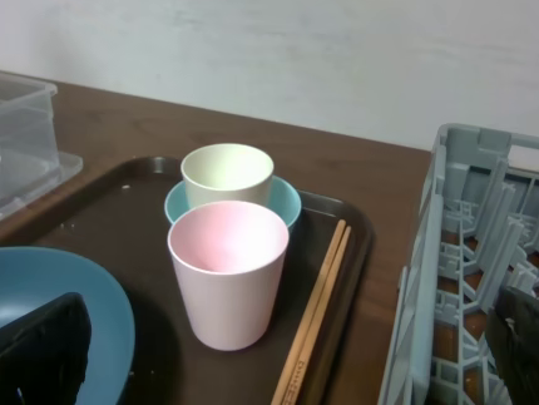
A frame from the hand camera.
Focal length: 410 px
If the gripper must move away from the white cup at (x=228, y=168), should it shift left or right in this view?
Right

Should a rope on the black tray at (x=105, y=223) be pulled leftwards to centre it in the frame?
No

